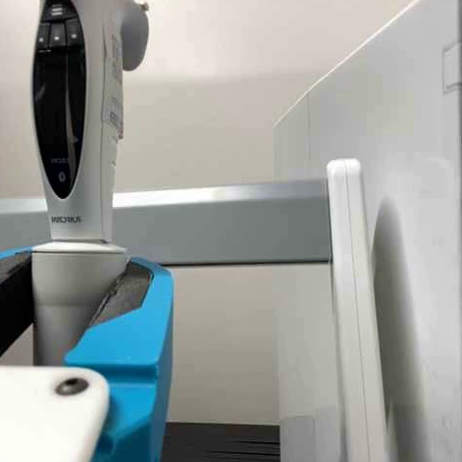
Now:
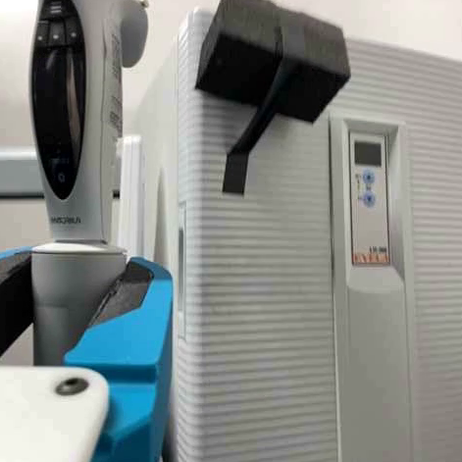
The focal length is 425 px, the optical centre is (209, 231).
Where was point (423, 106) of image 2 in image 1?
out of view
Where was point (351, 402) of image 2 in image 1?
out of view
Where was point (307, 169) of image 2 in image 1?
out of view
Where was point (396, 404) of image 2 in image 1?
out of view
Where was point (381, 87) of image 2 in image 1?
out of view
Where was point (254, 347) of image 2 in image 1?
out of view
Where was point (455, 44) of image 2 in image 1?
out of view
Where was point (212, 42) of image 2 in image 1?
out of view
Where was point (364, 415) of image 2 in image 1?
out of view
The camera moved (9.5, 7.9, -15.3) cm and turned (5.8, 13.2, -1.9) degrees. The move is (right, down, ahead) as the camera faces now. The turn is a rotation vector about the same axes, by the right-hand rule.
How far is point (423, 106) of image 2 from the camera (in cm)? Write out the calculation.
Same point in image 1: out of view, so can't triangulate
Depth by eye: about 39.6 cm
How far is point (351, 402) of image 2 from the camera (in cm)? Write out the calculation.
Same point in image 1: out of view, so can't triangulate
Depth by eye: about 34.5 cm
